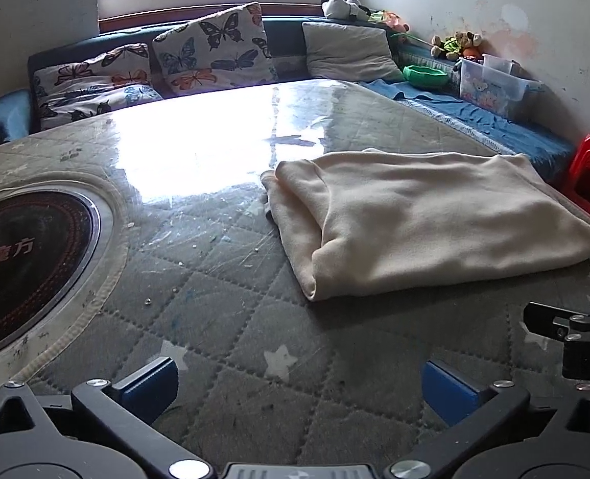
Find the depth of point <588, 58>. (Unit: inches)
Point <588, 58> sits about 52.6 inches away.

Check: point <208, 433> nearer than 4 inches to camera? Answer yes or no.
no

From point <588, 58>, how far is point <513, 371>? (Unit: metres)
Estimated: 2.056 metres.

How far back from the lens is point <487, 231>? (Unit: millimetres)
Around 268 millimetres.

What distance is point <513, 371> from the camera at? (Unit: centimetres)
Point <513, 371> sits about 18.0 centimetres away.

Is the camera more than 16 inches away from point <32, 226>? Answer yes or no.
no

